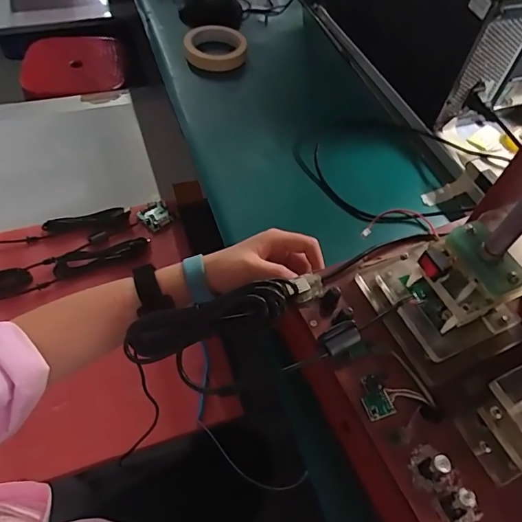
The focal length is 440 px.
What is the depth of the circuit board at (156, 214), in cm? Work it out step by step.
Edges: (142, 223), (166, 206)
Actual span: about 5.5 cm
Apparent span = sqrt((166 - 142)^2 + (223 - 206)^2) = 29 px
Distance from the camera = focal length * actual span / apparent span = 440 * 5.5 / 29 = 83.4 cm
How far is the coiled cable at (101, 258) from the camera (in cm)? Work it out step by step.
Edges: (52, 271), (150, 240)
Actual span: about 17.4 cm
Apparent span = sqrt((150 - 52)^2 + (271 - 240)^2) = 103 px
Distance from the camera = focal length * actual span / apparent span = 440 * 17.4 / 103 = 74.3 cm
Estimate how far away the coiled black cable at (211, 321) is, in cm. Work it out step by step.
Edges: (124, 346), (296, 289)
Actual span: about 15.5 cm
Apparent span = sqrt((296 - 124)^2 + (346 - 289)^2) = 181 px
Distance from the camera = focal length * actual span / apparent span = 440 * 15.5 / 181 = 37.7 cm
